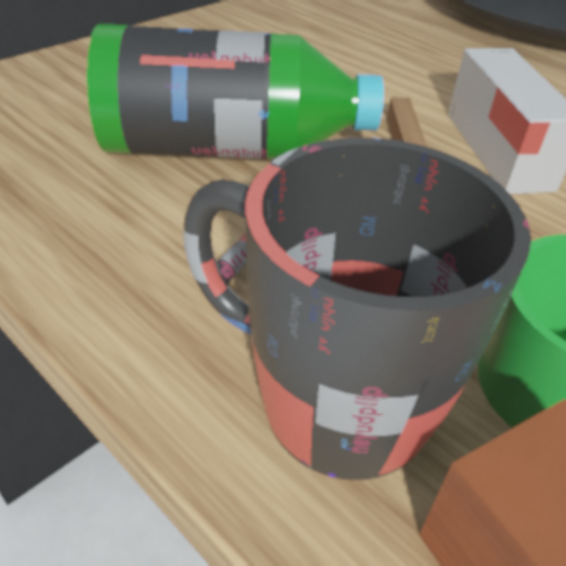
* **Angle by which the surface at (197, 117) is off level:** 83°
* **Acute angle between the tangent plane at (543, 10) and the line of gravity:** 90°
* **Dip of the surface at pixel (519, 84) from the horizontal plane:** 0°
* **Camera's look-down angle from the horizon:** 43°
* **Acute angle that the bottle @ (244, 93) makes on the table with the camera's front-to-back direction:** 88°
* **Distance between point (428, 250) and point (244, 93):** 14.5cm
